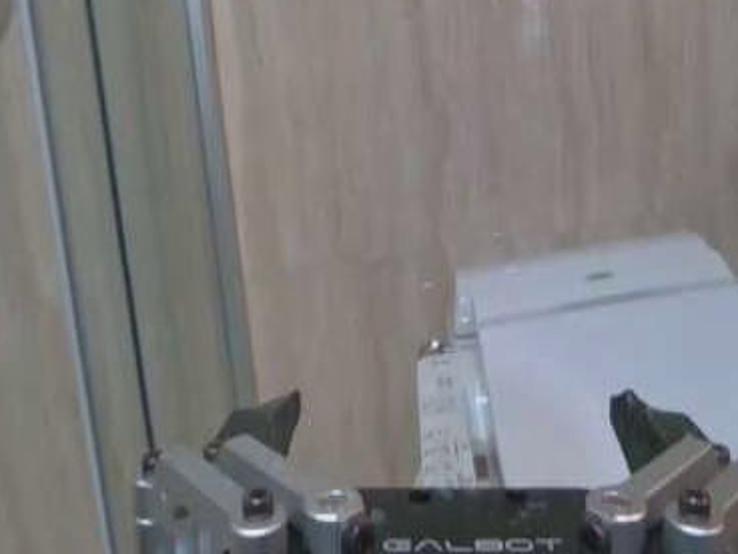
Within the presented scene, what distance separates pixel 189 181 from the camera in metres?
1.129

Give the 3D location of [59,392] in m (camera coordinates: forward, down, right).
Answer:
(1.257, 0.155, -0.563)

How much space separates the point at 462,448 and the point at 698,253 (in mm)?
454

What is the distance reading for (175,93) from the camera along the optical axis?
1.110 meters

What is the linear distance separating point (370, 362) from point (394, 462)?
153mm

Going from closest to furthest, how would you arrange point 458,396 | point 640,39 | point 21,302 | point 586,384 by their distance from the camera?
point 586,384 < point 458,396 < point 640,39 < point 21,302

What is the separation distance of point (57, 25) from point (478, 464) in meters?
0.801

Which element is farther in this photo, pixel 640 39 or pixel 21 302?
pixel 21 302

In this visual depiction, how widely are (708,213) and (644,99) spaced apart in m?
0.209

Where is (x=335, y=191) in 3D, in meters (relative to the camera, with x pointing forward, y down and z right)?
(1.172, -0.116, -0.059)

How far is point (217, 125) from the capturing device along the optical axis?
114.7cm

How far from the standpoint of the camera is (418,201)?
1169 mm

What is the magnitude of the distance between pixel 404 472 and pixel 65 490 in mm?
630

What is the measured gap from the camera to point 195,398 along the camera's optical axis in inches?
44.25

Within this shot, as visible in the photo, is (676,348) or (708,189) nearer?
(676,348)

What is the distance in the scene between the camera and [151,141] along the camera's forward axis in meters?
1.053

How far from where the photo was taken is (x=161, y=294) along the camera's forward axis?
1063 millimetres

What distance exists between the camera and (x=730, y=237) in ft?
3.826

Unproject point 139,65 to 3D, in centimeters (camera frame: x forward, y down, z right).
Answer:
(103.8, -25.0, -35.9)

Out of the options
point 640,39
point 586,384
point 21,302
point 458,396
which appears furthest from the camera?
point 21,302

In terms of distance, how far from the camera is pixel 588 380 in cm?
80.6

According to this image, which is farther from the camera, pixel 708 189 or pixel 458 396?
pixel 708 189

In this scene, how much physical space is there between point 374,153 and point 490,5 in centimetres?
28.4
